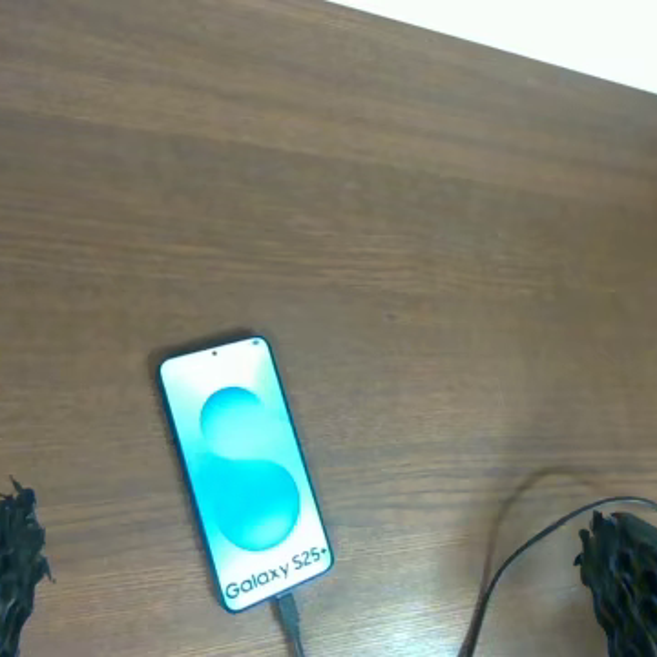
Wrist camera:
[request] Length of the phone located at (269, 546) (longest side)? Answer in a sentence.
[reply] I'd say 15.7 centimeters.
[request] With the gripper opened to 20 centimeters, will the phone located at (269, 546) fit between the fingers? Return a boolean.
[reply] True
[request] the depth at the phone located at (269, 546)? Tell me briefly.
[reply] Roughly 36.4 centimeters from the viewpoint.
